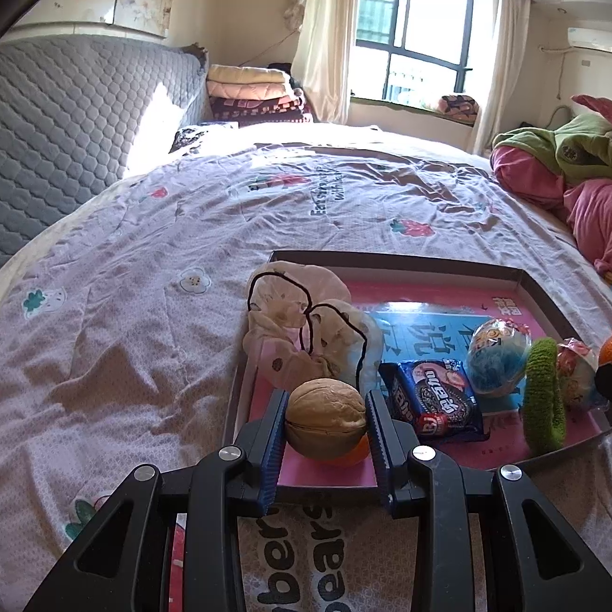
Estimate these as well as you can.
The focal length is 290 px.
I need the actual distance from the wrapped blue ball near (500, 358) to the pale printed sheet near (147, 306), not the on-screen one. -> Looks like 292mm.
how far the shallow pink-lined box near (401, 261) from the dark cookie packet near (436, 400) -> Roughly 175mm.
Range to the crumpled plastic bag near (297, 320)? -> I'd say 193mm.
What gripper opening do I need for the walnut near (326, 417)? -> My estimate is 30mm.
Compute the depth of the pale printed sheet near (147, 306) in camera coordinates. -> 232mm, roughly.
